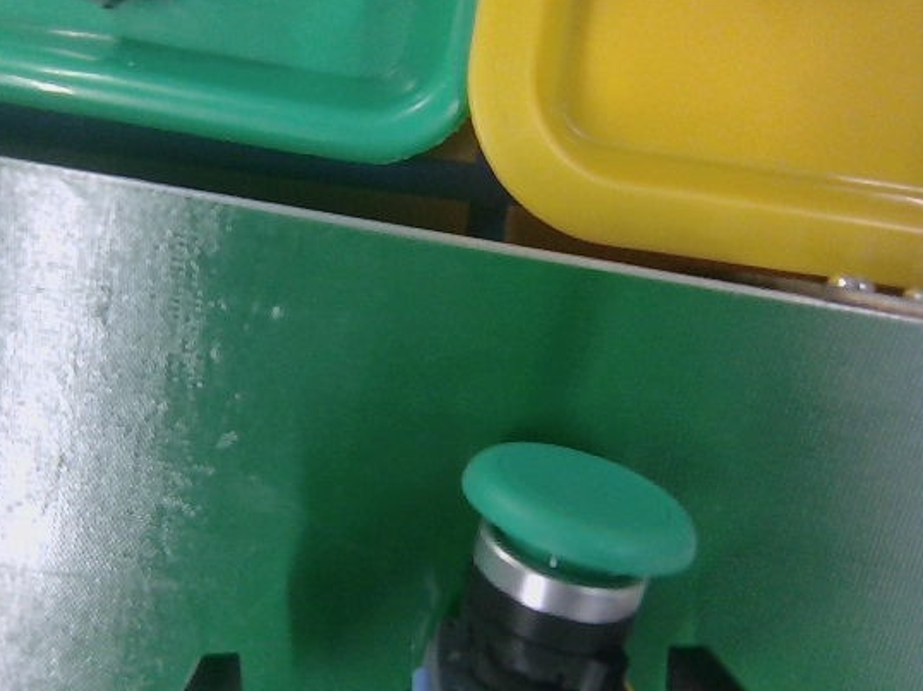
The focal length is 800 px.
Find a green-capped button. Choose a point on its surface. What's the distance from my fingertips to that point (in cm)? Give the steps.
Where the fingertips would meet: pixel (449, 676), depth ≈ 16.0 cm
Green-capped button: pixel (577, 510), depth ≈ 12.9 cm
Forward = object depth − fingertip depth = 12.9 − 16.0 = -3.1 cm
Right of the fingertips ≈ 1.8 cm
Down from the fingertips ≈ -3.8 cm
Total distance = √(forward² + right² + down²) = √((-3.1)² + 1.8² + (-3.8)²) = 5.2 cm
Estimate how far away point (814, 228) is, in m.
0.178
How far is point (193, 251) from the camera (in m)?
0.144
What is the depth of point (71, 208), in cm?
14.3
